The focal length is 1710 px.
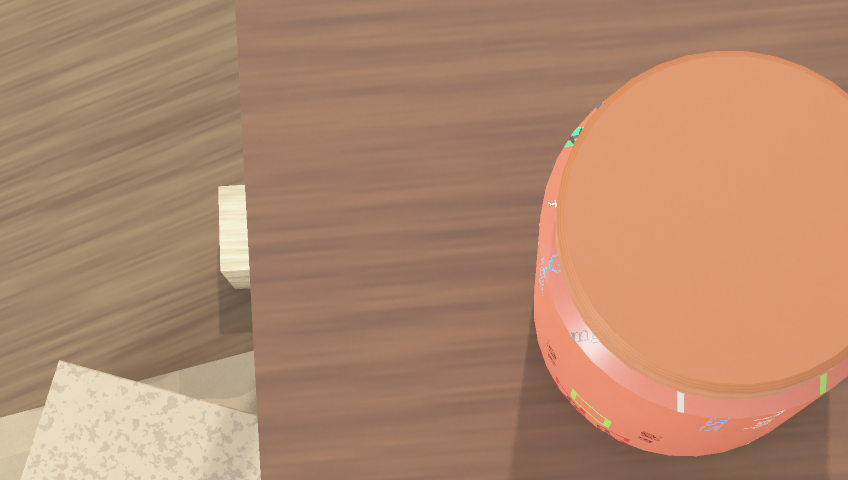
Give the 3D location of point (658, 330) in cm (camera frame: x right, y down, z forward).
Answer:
(5.4, 2.1, 39.1)

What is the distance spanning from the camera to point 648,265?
0.394 meters

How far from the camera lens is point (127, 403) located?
2.908 ft

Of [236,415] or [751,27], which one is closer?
[751,27]

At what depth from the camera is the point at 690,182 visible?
398 mm

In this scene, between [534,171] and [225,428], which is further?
[225,428]

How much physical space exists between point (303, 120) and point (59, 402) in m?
0.403

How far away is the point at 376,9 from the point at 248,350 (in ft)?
1.467

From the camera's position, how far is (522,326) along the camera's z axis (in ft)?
1.701

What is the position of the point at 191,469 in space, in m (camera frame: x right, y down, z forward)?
(-0.119, 0.118, 0.877)

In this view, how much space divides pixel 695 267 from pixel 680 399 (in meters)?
0.033

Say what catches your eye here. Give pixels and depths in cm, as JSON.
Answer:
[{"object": "jar", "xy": [699, 253], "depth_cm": 39.4}]

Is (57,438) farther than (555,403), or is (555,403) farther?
(57,438)

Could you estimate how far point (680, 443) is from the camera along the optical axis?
46.7 cm

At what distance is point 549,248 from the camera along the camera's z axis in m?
0.414

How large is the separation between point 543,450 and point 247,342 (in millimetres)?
471

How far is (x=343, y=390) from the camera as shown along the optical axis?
0.517 meters

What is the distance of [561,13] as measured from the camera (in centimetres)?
53.9
